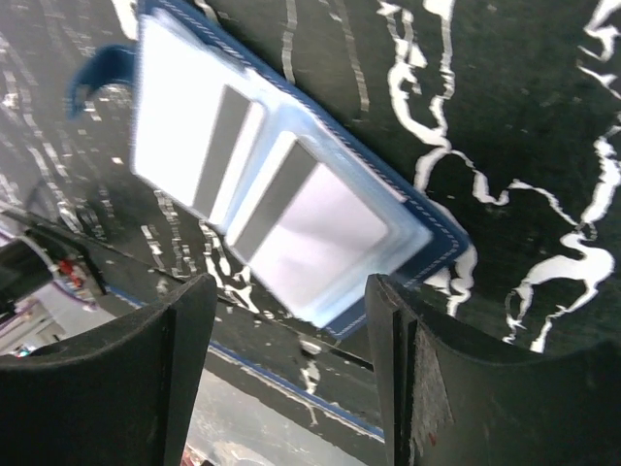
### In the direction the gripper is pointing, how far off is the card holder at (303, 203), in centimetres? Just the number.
2.7

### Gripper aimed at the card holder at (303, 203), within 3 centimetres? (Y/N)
Y.

